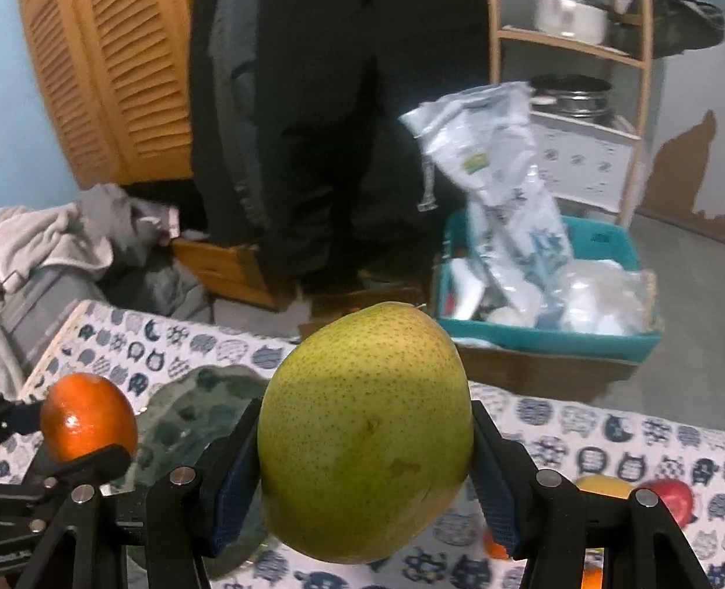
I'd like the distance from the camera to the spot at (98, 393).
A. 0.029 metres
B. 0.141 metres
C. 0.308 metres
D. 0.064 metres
B. 0.141 metres
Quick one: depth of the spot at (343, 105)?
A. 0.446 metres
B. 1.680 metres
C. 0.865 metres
A. 0.446 metres
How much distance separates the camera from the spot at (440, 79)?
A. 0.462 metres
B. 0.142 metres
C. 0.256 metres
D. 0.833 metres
A. 0.462 metres
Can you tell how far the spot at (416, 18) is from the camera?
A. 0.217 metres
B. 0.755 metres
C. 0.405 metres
C. 0.405 metres
